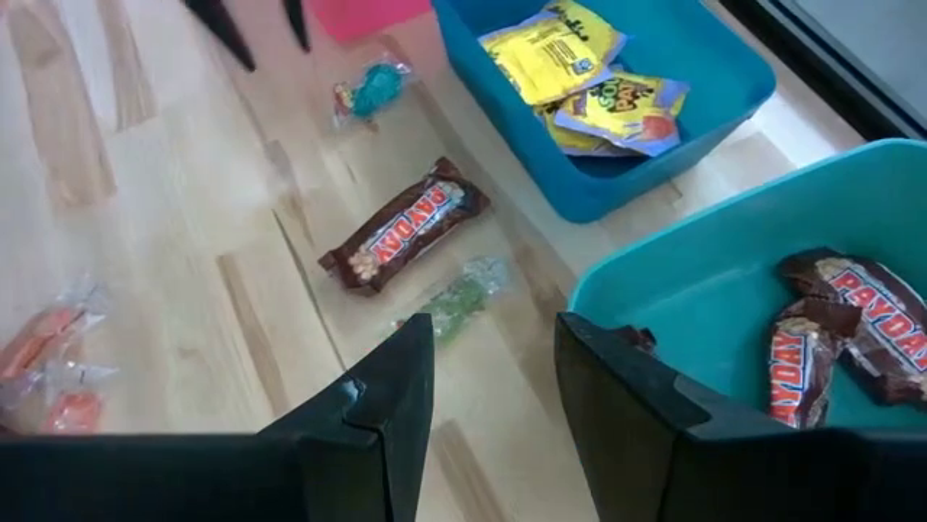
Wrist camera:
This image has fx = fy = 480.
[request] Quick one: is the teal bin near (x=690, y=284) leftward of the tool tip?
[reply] no
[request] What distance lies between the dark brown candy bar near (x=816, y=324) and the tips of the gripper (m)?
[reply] 0.209 m
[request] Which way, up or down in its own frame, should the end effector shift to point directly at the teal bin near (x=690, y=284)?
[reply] down
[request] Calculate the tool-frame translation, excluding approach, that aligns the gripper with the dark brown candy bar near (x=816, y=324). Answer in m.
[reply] right by 0.166 m, down by 0.057 m
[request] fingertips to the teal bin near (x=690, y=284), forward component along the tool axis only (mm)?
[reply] 148 mm
